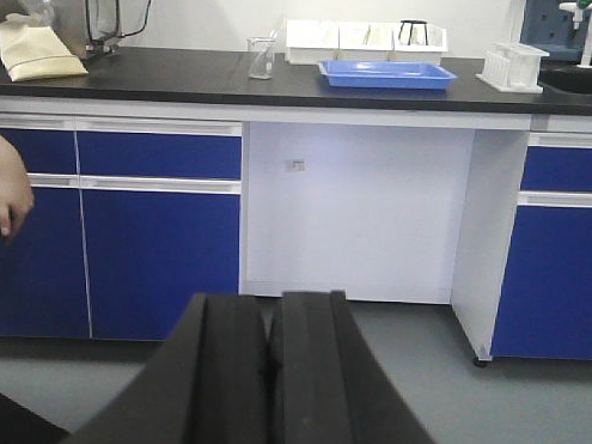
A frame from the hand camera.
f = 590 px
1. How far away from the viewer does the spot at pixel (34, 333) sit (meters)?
1.561 meters
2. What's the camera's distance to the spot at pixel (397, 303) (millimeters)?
1987 millimeters
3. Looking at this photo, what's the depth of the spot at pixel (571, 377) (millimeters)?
1685 millimeters
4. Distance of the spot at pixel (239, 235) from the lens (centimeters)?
147.8 centimeters
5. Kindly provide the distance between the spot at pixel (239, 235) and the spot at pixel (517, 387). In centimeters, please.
84.3 centimeters
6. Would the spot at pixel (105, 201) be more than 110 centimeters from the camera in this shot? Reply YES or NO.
YES
